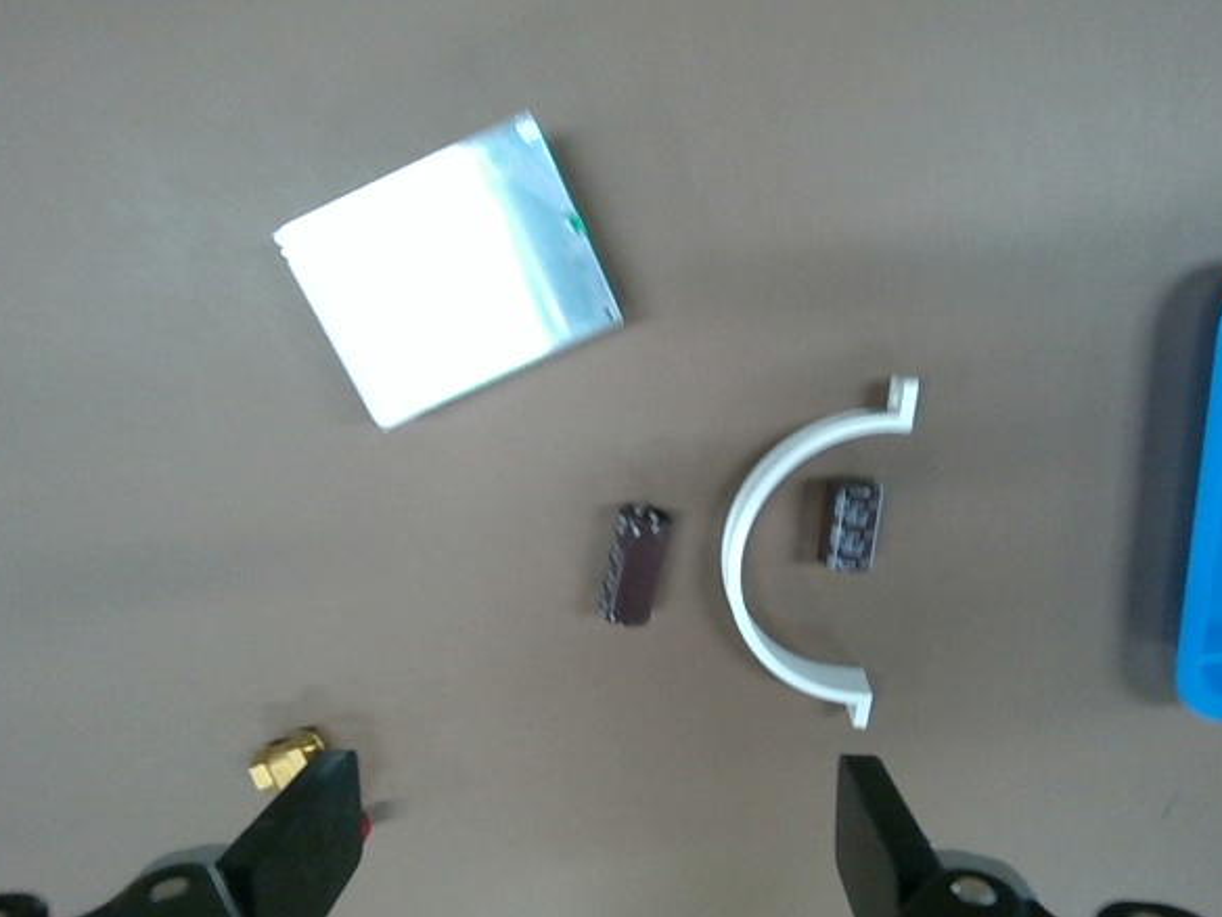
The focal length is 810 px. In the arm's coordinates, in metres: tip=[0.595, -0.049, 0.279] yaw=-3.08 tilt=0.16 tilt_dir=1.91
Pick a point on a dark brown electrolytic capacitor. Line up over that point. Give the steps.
Dark brown electrolytic capacitor: pixel (639, 526)
Where the gripper would land: (605, 479)
Offset right in the image ≈ 0.017 m
Offset up in the image ≈ -0.020 m
Image right, in the arm's axes = (cos(yaw), sin(yaw)) = (cos(-3.08), sin(-3.08)) = (-0.998, -0.062)
Image up, in the arm's axes = (-sin(yaw), cos(yaw)) = (0.062, -0.998)
Move = offset right × image right + offset up × image up = 0.017 × (-0.998, -0.062) + (-0.020) × (0.062, -0.998) = (-0.018, 0.019) m
New position = tip + move = (0.595, -0.049) + (-0.018, 0.019) = (0.577, -0.030) m
Length of the move = √((-0.018)² + 0.019²) = 0.026 m
Lined up before the move (within 0.02 m)? 0.026 ≥ 0.02, so no
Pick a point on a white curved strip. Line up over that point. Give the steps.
White curved strip: pixel (840, 683)
Where the gripper would land: (605, 479)
Offset right in the image ≈ 0.129 m
Offset up in the image ≈ -0.120 m
Image right, in the arm's axes = (cos(yaw), sin(yaw)) = (cos(-3.08), sin(-3.08)) = (-0.998, -0.062)
Image up, in the arm's axes = (-sin(yaw), cos(yaw)) = (0.062, -0.998)
Move = offset right × image right + offset up × image up = 0.129 × (-0.998, -0.062) + (-0.120) × (0.062, -0.998) = (-0.136, 0.112) m
New position = tip + move = (0.595, -0.049) + (-0.136, 0.112) = (0.459, 0.063) m
Length of the move = √((-0.136)² + 0.112²) = 0.176 m
Lined up before the move (within 0.02 m)? 0.176 ≥ 0.02, so no
